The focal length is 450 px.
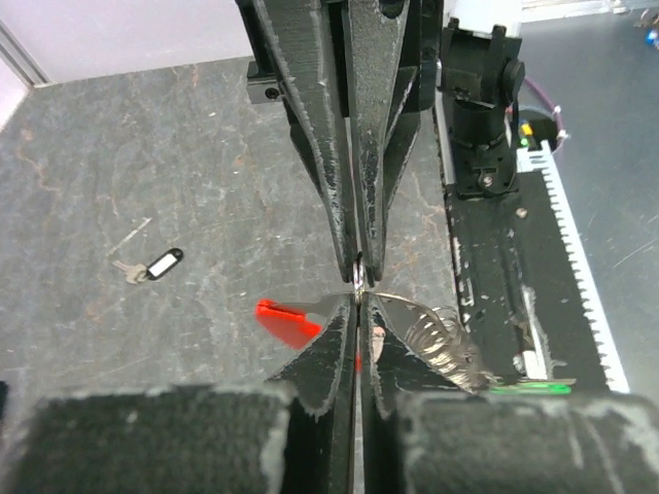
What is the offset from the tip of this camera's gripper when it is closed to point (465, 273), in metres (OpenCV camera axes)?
(0.129, 0.008, 0.295)

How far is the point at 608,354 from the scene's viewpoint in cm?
36.9

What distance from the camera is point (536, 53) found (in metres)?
0.62

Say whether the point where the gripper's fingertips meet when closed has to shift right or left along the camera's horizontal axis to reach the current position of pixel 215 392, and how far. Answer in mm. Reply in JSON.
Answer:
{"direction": "left", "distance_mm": 19}

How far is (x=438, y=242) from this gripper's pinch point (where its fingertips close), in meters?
0.34

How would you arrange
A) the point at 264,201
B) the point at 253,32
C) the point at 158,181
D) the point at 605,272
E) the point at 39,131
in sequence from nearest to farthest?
the point at 253,32 < the point at 605,272 < the point at 264,201 < the point at 158,181 < the point at 39,131

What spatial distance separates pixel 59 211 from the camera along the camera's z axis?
2.056ft

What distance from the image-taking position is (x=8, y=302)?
1.804ft

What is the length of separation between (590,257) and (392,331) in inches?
15.75

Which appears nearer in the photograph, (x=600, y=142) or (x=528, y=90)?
(x=600, y=142)

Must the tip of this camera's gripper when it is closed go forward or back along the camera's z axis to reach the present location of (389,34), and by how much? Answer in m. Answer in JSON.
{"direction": "back", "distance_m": 0.027}

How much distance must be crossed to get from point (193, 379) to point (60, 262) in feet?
0.85

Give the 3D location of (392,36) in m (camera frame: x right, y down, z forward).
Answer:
(0.018, -0.058, 0.122)

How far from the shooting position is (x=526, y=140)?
53.2cm

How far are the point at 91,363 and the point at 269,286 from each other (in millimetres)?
198

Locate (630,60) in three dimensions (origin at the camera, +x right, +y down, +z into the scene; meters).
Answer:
(0.414, -0.257, 0.576)

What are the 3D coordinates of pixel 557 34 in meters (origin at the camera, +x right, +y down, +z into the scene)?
(0.343, -0.320, 0.640)

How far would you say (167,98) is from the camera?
2.419ft

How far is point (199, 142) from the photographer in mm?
654

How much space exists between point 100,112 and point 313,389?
2.640 ft

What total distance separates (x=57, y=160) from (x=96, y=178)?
0.319ft

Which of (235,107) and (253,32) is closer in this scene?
(253,32)

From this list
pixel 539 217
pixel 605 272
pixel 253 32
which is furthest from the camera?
pixel 539 217

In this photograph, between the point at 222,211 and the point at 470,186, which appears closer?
the point at 470,186

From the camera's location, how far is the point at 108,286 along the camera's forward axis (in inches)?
20.92

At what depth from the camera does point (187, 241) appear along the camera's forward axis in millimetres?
548

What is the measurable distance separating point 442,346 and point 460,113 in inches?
10.44
